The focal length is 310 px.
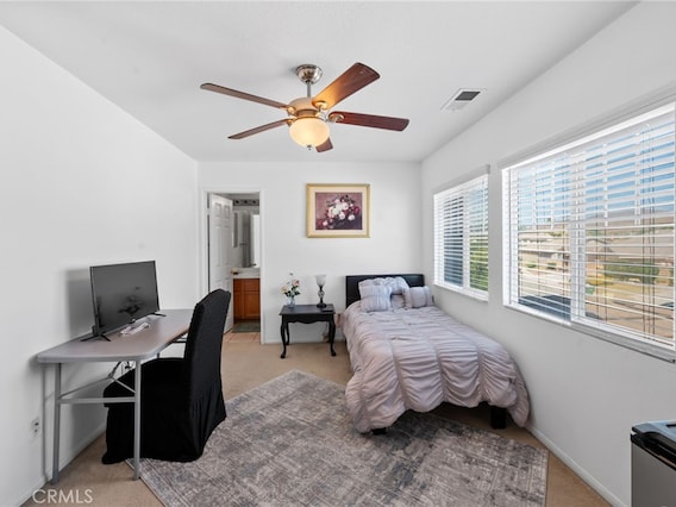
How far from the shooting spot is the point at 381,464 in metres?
1.96

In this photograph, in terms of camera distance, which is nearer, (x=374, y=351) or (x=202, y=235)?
(x=374, y=351)

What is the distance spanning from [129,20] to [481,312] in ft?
10.9

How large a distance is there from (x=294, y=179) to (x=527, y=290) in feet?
10.3

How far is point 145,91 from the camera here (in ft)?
7.54

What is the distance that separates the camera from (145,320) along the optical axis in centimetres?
261

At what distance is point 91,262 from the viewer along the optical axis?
2.24 metres

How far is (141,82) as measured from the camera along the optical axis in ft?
7.17

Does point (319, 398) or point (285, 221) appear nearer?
point (319, 398)

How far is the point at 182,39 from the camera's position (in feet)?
5.66

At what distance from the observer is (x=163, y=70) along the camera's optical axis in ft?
6.69

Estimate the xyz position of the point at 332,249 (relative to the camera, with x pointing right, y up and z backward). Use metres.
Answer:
(-0.08, 0.06, -4.40)

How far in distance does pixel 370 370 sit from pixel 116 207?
243cm

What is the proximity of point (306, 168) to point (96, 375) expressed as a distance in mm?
3242

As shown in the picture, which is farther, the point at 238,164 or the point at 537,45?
the point at 238,164

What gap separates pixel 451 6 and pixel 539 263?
1.77 metres

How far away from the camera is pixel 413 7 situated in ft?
4.93

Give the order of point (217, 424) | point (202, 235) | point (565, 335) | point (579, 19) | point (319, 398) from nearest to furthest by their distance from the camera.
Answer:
point (579, 19)
point (565, 335)
point (217, 424)
point (319, 398)
point (202, 235)

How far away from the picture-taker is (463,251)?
11.1ft

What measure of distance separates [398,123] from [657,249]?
5.07 ft

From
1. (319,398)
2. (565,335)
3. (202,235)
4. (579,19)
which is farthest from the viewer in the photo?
(202,235)

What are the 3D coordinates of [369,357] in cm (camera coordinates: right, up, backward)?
(24, -80, -236)

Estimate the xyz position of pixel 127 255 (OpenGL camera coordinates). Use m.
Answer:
(-1.84, -0.02, -2.67)
